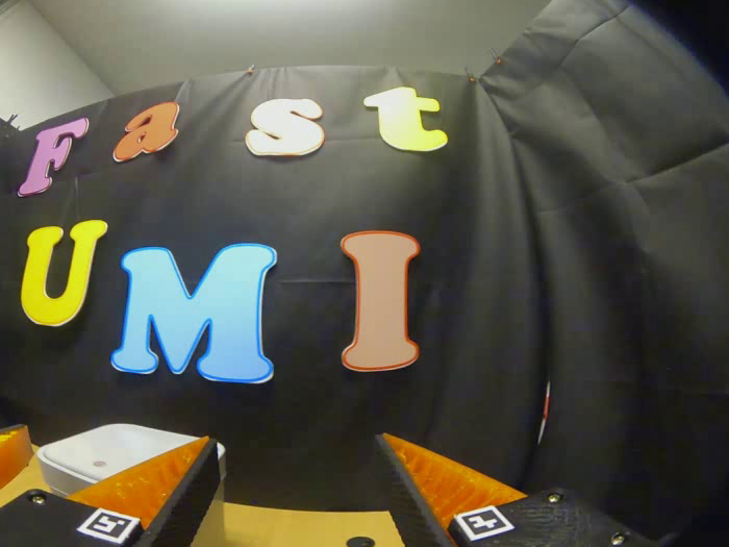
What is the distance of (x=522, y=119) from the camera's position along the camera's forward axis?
0.708 metres

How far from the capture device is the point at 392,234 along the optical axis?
0.650m

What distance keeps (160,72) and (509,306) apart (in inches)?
74.47

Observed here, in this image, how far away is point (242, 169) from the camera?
2.205ft

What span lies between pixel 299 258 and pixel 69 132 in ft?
3.161

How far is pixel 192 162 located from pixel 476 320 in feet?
2.431

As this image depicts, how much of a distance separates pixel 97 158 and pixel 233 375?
78.4cm

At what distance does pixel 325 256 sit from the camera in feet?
2.058

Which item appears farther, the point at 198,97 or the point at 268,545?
the point at 198,97

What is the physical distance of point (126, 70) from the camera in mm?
1117

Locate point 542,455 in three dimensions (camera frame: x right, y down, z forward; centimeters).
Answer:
(38.9, 39.2, 50.3)

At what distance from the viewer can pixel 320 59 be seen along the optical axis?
1.182 m

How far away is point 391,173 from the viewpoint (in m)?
0.696

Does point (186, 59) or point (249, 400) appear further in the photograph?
point (186, 59)

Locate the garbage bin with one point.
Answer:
(203,540)

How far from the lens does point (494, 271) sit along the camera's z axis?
2.110 ft

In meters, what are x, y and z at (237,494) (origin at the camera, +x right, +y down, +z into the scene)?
(-0.243, 0.536, 0.520)

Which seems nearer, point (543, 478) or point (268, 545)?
point (268, 545)
